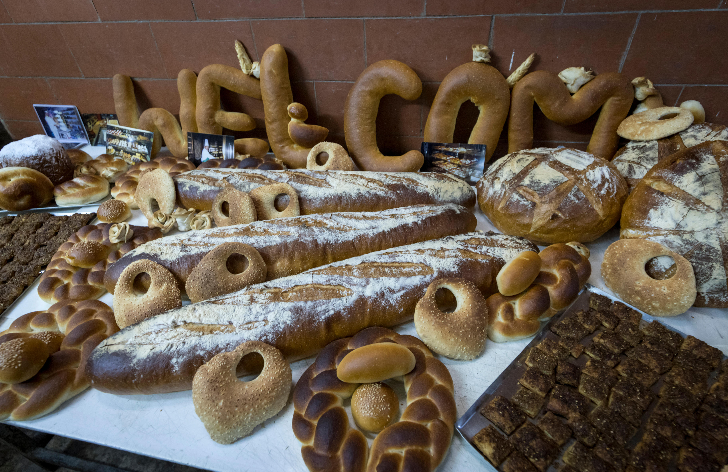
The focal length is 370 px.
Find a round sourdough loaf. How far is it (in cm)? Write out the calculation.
Pixel: (552, 194)
Edges: (478, 191), (626, 196)
Apparent size = sqrt((626 - 478)^2 + (196 - 191)^2) = 148 px
Real size ≈ 31.9 cm
Depth = focal length * real size / apparent size = 370 * 31.9 / 148 = 79.8 cm
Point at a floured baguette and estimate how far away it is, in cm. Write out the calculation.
Pixel: (293, 312)
Edges: (86, 371), (530, 243)
Apparent size = sqrt((530 - 86)^2 + (371 - 243)^2) = 462 px
Real size ≈ 77.3 cm
Depth = focal length * real size / apparent size = 370 * 77.3 / 462 = 61.9 cm
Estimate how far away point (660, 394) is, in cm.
55.0
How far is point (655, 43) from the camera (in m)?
0.875
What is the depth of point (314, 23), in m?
0.993
